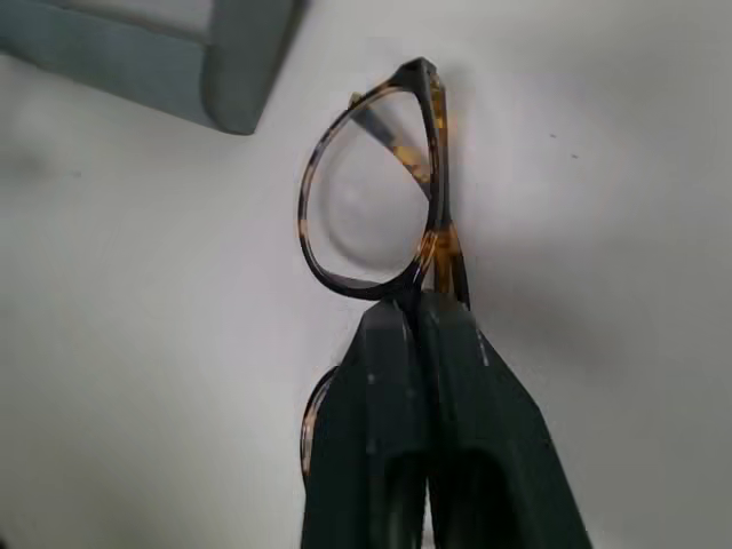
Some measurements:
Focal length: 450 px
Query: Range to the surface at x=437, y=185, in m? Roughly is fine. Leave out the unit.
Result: 0.11
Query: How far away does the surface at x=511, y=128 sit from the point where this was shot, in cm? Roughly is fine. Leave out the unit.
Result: 11
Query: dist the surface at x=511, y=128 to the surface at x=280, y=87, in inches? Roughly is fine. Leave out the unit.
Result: 3
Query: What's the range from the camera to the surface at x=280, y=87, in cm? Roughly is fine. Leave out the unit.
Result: 15
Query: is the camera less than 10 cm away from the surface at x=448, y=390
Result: yes
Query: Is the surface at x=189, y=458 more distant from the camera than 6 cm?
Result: yes
